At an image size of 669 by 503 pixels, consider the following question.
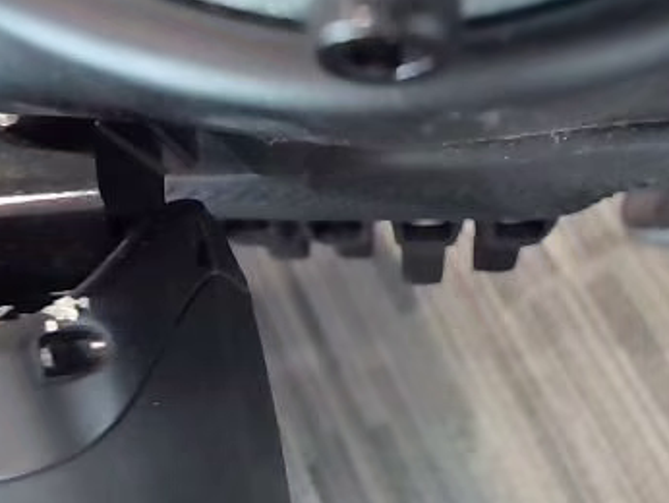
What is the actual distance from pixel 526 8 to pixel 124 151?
0.136ft

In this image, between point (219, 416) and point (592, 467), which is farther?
point (592, 467)

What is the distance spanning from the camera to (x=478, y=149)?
0.223 ft

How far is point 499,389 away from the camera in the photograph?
0.627m

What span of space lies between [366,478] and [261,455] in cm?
67.9

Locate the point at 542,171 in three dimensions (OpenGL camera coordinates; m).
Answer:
(0.025, 0.010, -0.073)

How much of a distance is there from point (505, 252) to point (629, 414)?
558mm

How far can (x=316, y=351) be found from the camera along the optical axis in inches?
28.49

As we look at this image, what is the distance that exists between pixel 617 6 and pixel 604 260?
1.903 feet

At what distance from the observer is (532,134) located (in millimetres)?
64

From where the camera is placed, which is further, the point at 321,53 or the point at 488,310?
the point at 488,310

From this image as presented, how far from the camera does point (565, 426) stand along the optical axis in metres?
0.600

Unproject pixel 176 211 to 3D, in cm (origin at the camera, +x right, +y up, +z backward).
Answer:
(-1.8, 0.4, -6.6)

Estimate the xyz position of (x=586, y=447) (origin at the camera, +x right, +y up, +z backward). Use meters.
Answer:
(0.261, -0.204, -0.592)

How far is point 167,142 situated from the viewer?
67mm

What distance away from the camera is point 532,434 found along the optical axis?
2.015 feet

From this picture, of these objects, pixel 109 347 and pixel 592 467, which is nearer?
pixel 109 347

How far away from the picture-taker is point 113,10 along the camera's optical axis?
5.0 centimetres

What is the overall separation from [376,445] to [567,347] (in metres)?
0.253

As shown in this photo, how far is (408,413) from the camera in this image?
2.214 feet

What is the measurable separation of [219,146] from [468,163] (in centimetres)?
2.9
